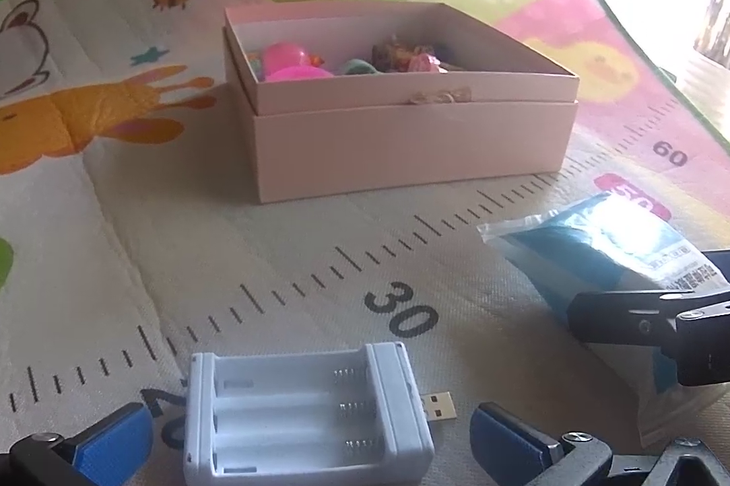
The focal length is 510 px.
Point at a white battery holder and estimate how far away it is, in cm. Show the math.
Position in the image: (308, 419)
Endpoints: (185, 426), (424, 412)
Size in pixels = √((424 − 185)² + (426 − 412)²) = 239 px
True size ≈ 7.1 cm
Distance = focal length × true size / size in pixels = 510 × 7.1 / 239 = 15.2 cm
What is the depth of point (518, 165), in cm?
28.5
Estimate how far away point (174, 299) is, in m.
0.21
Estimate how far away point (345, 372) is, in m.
0.16
